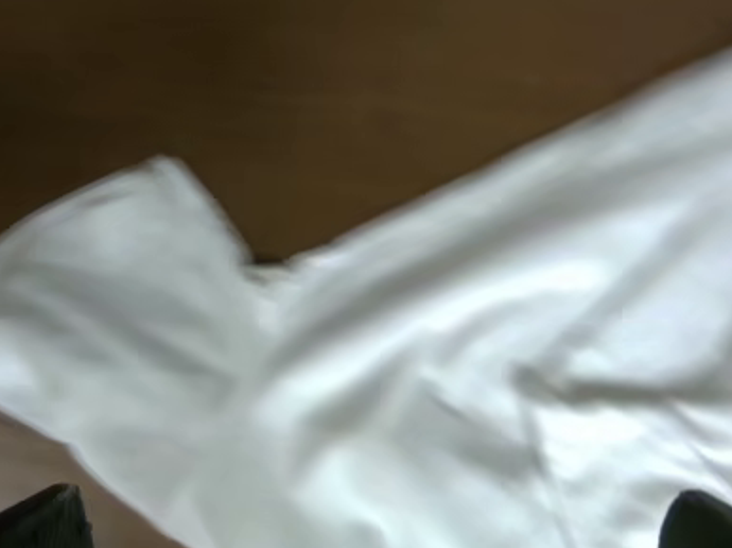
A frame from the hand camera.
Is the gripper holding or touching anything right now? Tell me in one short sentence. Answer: The gripper doesn't appear to be holding anything; its dark tips are apart at the bottom corners, though I can't tell if they touch the fabric below.
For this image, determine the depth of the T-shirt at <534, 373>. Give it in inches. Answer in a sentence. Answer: In camera coordinates, the T-shirt at <534, 373> has a depth of 10.8 in.
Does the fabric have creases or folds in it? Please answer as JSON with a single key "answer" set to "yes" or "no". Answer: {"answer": "yes"}
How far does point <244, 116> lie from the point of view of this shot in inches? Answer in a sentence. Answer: Point <244, 116> has a depth from the camera of 12.0 in.
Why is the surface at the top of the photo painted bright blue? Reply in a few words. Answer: It isn't blue; it's dark brown.
